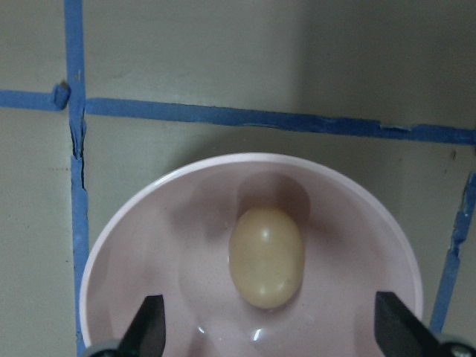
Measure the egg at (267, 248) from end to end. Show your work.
True size ≈ 5.4 cm
Opposite edges: (267, 207), (267, 308)
Size in pixels = 308 - 207 = 101 px
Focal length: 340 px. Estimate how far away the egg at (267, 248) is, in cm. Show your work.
Distance from the camera = focal length · true size / size in pixels = 340 · 5.4 / 101 = 18.2 cm
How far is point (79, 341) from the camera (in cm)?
23.5
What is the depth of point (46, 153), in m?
0.203
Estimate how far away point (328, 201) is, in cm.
18.1
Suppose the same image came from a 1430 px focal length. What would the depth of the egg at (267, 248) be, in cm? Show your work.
Distance from the camera = focal length · true size / size in pixels = 1430 · 5.4 / 101 = 76.5 cm
